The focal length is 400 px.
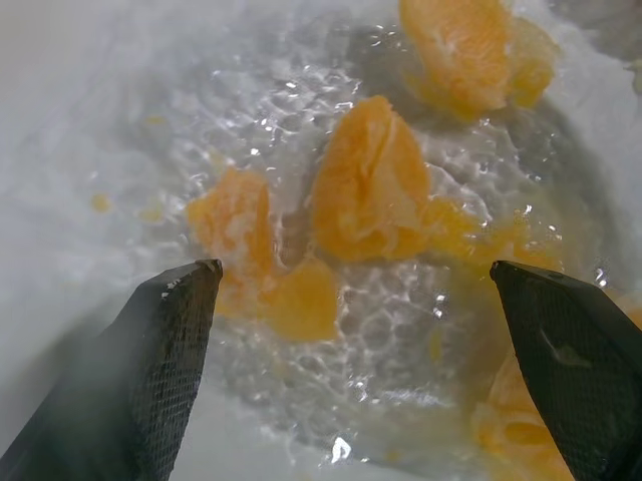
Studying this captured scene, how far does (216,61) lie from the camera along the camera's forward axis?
120 millimetres

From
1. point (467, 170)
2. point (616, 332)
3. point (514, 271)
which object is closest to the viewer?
point (616, 332)

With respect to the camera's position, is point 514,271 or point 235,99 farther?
point 235,99

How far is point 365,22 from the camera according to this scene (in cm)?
12.0

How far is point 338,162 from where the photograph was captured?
0.328ft

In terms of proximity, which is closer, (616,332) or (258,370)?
(616,332)

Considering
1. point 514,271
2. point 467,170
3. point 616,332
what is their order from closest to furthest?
1. point 616,332
2. point 514,271
3. point 467,170

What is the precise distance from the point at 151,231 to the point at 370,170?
6.6 cm

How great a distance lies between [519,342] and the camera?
89 millimetres

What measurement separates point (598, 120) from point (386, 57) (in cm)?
6.9

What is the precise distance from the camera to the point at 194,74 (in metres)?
0.119

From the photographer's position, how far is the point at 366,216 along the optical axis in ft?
0.324

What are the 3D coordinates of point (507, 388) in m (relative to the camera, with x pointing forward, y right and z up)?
(0.102, 0.048, -0.039)

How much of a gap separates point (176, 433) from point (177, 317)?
0.022 meters

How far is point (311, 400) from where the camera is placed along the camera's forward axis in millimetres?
114

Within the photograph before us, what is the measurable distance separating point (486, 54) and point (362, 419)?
10.8cm

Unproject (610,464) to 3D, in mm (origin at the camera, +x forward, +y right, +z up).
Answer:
(61, 45, -35)

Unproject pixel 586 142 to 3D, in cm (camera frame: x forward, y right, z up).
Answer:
(12.1, 8.2, 3.1)

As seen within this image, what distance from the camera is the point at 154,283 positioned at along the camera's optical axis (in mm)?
78

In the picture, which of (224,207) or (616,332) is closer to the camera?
(616,332)

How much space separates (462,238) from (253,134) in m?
0.070

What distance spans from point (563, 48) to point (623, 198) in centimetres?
5.2

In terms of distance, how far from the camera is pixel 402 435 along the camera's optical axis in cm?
11.1
